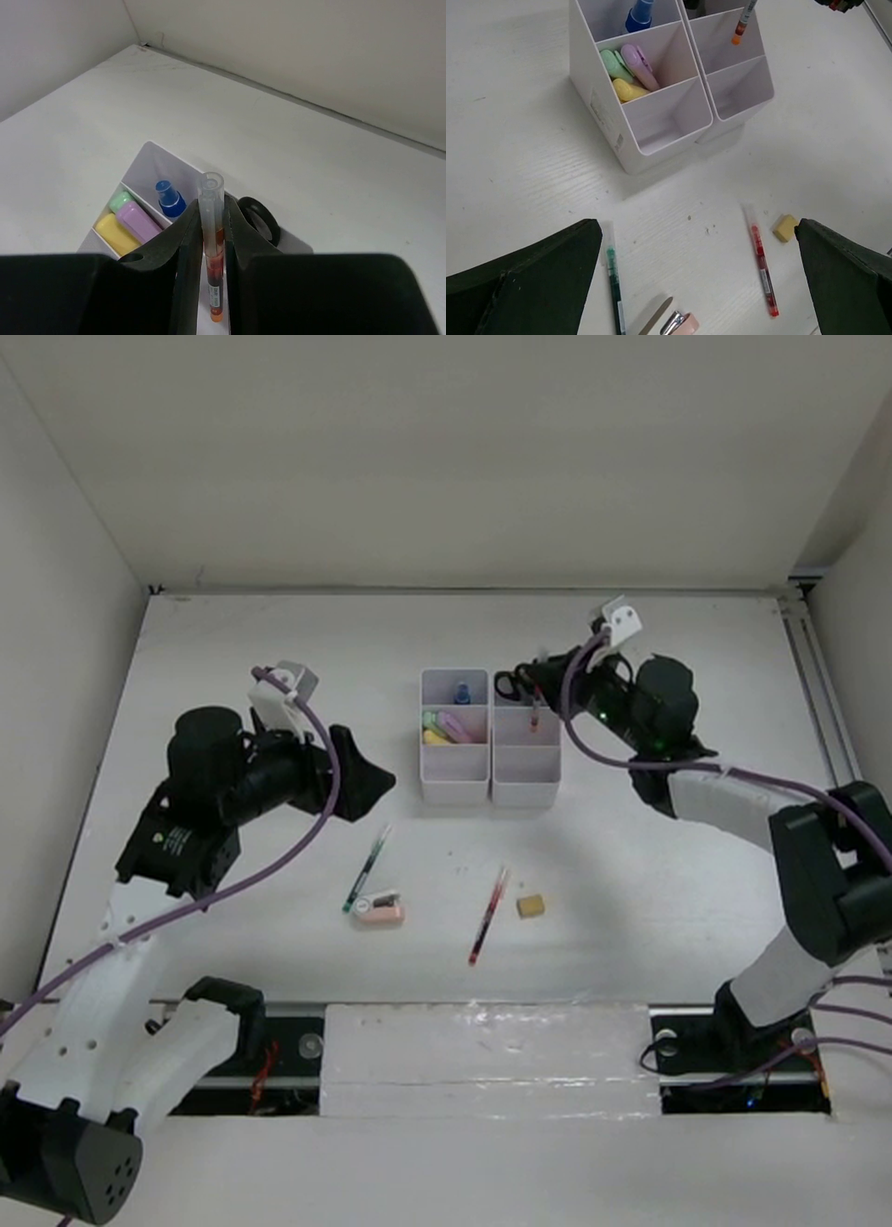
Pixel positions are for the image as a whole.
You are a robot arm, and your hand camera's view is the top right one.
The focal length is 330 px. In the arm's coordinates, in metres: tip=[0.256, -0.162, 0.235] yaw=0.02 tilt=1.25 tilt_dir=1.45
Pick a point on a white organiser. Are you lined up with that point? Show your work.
White organiser: pixel (608, 121)
Going straight down, the gripper lands at: (622, 269)
Offset right in the picture ≈ -0.034 m
Offset up in the picture ≈ 0.146 m
Picture right, in the arm's axes = (cos(yaw), sin(yaw)) = (cos(0.02), sin(0.02)) = (1.000, 0.020)
Picture up, in the arm's axes = (-sin(yaw), cos(yaw)) = (-0.020, 1.000)
Move = offset right × picture right + offset up × picture up = -0.034 × (1.000, 0.020) + 0.146 × (-0.020, 1.000) = (-0.037, 0.145) m
Goal = tip + move = (0.256, -0.162) + (-0.037, 0.145) = (0.219, -0.017) m
Length of the move = √((-0.037)² + 0.145²) = 0.150 m
Lined up (within 0.02 m)? 0.150 ≥ 0.02, so no
